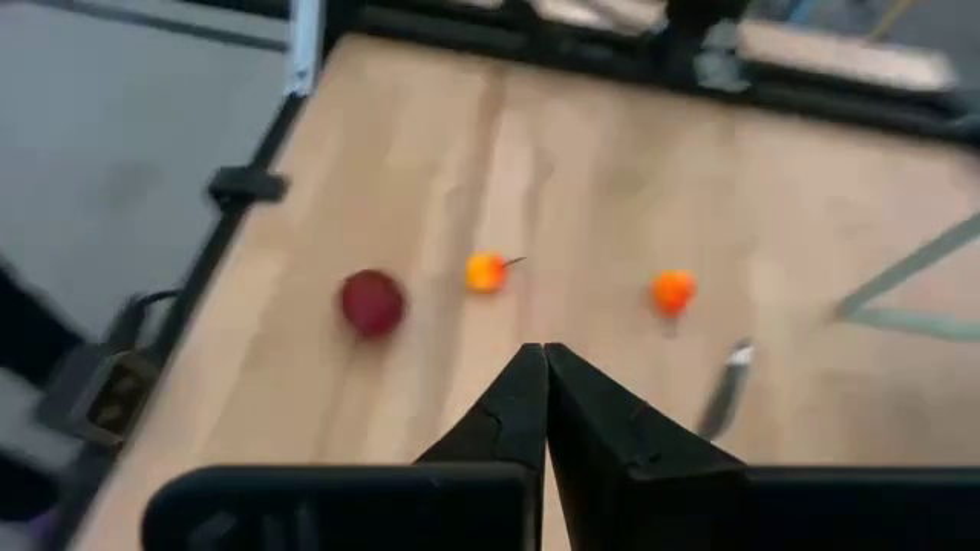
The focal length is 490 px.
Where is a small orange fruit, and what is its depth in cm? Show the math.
Location: (676, 288)
Edge pixels: (673, 270), (673, 316)
Size in the image = 316 - 270 = 46 px
Physical size ≈ 3.6 cm
Distance from the camera = focal length * physical size / size in the image = 490 * 3.6 / 46 = 38.3 cm
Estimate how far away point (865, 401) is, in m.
0.370
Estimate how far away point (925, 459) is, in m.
0.350
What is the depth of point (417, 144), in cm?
45.3
